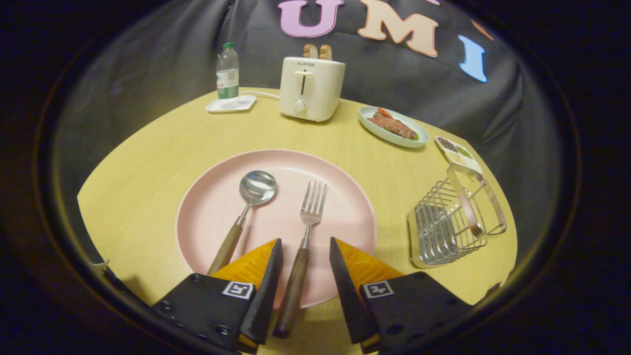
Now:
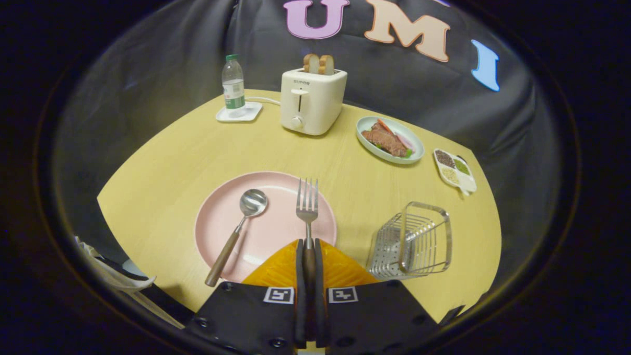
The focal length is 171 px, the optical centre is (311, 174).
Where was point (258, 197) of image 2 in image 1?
[265, 179]
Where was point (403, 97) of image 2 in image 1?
[397, 91]
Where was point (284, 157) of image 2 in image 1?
[287, 141]
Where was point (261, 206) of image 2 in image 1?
[269, 190]
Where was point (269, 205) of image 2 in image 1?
[278, 190]
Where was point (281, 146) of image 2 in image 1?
[282, 132]
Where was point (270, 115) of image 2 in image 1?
[265, 107]
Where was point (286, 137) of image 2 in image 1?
[286, 124]
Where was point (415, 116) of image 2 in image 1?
[410, 109]
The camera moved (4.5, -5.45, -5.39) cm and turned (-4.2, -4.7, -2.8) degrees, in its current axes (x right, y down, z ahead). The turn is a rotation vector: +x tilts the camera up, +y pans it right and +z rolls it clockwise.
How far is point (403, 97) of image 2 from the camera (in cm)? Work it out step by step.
Same point in image 1: (397, 91)
Lens distortion: too large to triangulate
Depth by eye ≈ 56.9 cm
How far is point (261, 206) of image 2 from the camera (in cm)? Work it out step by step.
Same point in image 1: (269, 190)
Lens distortion: too large to triangulate
Depth by eye ≈ 26.9 cm
